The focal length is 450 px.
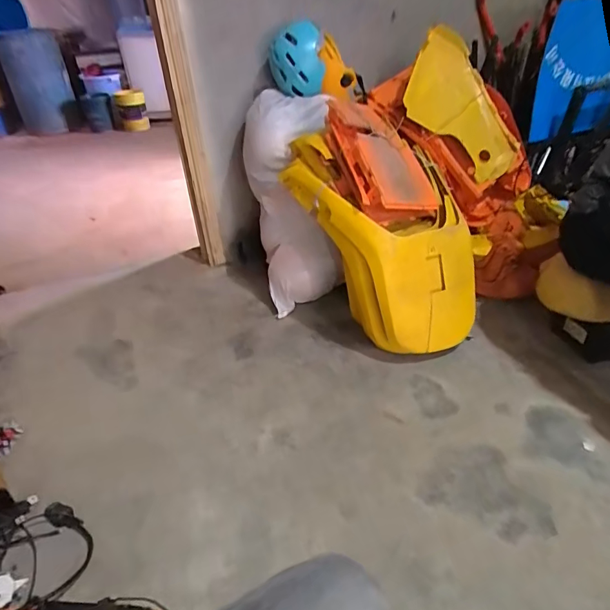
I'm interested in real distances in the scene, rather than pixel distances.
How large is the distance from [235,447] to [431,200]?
2.937 ft

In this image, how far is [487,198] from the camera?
1637 mm

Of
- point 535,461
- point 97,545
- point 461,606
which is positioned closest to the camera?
point 461,606

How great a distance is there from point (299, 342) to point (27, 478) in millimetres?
783

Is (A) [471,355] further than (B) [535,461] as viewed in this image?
Yes

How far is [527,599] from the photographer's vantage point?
79.1 cm

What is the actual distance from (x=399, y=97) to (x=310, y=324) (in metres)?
1.002

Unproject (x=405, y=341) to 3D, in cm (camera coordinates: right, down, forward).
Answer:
(30.4, 11.0, 135.7)

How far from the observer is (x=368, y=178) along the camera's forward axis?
4.180 ft

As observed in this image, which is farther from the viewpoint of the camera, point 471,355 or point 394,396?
point 471,355

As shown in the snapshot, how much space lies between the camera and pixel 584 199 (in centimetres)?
108.8

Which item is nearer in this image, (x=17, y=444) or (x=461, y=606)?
(x=461, y=606)

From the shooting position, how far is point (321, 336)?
143.1 cm

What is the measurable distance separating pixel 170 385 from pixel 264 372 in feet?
0.959

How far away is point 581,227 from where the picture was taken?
3.724 ft

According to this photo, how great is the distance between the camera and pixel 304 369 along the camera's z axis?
1305mm

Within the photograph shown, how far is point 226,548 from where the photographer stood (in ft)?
2.852

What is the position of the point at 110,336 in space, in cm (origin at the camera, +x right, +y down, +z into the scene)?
(-65.8, 10.8, 152.5)

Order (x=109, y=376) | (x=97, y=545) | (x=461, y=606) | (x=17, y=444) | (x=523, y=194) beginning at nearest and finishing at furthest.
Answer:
(x=461, y=606) → (x=97, y=545) → (x=17, y=444) → (x=109, y=376) → (x=523, y=194)

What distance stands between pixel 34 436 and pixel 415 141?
151.3 centimetres

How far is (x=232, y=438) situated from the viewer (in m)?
1.091

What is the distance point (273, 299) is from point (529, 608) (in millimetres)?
1155

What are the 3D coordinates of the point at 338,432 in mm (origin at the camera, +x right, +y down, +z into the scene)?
(83, 314, 1105)
